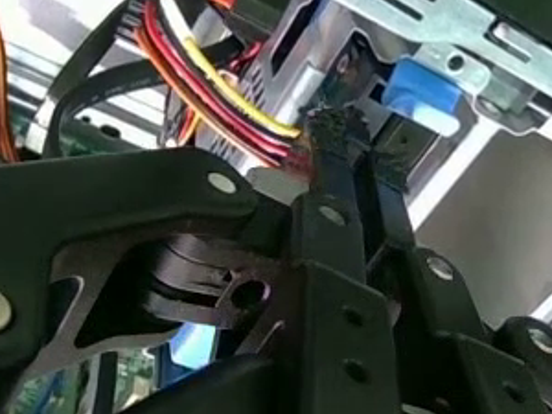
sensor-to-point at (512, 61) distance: 139 mm
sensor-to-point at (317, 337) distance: 84 mm
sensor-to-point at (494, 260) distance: 232 mm
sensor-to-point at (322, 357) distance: 81 mm
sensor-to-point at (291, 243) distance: 108 mm
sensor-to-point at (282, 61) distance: 201 mm
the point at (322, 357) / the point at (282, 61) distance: 133 mm
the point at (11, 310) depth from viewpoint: 72 mm
